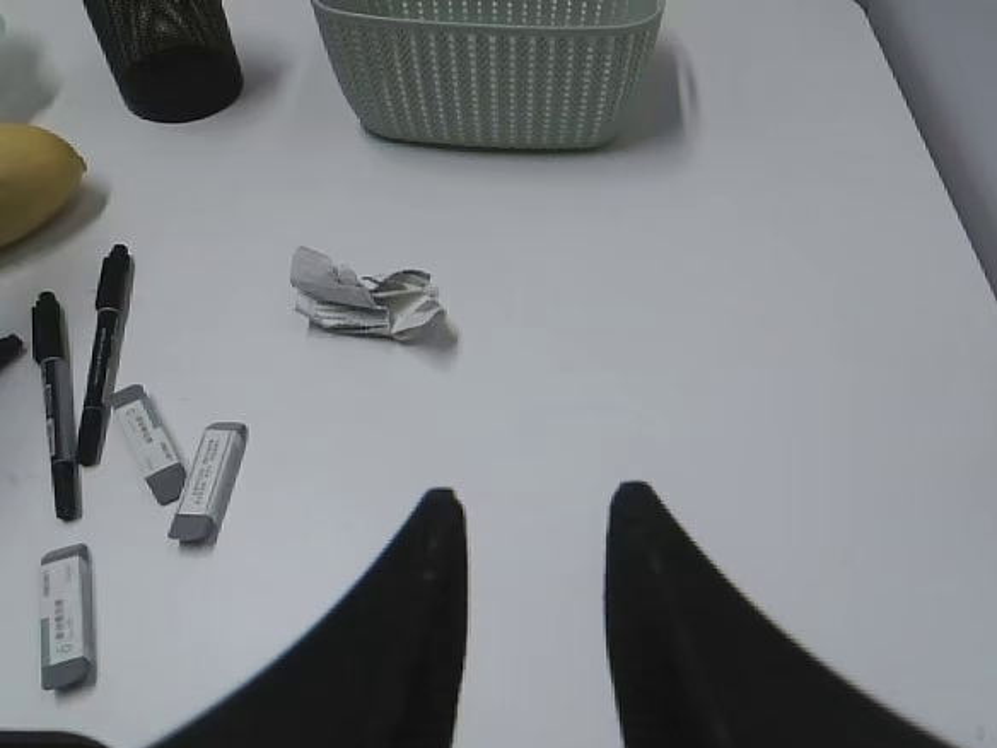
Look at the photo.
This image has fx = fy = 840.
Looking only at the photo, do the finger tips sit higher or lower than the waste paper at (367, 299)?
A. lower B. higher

A.

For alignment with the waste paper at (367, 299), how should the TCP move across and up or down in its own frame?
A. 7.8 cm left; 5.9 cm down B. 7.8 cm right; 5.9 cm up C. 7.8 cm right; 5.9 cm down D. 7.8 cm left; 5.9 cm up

A.

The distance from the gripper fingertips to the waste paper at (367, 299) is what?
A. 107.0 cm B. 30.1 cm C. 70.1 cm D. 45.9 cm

B.

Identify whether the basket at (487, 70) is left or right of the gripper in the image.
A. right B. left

B.

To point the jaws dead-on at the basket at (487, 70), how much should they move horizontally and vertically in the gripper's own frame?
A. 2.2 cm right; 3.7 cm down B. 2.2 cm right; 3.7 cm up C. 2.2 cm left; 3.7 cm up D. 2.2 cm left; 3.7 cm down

C.

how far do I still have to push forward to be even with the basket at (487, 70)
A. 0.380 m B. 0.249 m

A.

